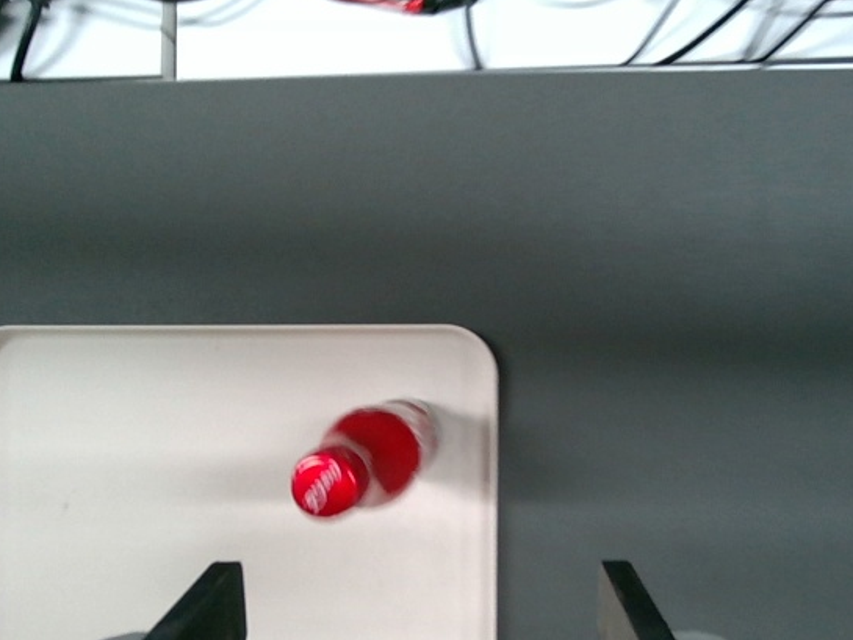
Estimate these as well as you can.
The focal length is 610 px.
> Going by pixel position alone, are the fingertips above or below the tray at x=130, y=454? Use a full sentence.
In the camera image, the fingertips are below the tray at x=130, y=454.
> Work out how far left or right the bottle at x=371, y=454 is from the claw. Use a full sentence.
Measured left/right from the fingertips, the bottle at x=371, y=454 sits 28 millimeters left.
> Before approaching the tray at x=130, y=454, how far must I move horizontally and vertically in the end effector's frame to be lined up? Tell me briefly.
Shift 220 millimeters left and 44 millimeters down.
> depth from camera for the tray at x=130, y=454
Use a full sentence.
Relative to the camera, the tray at x=130, y=454 sits at a depth of 425 millimeters.
